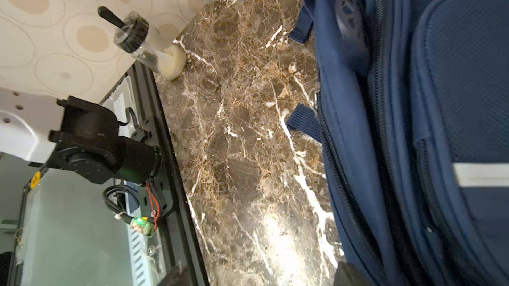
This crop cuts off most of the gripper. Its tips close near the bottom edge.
How far off are the gripper fingertips from the navy backpack at (454, 118) in cm? Use a full sentence.
From the end effector fingertips to the navy backpack at (454, 118) it is 11.2 centimetres.
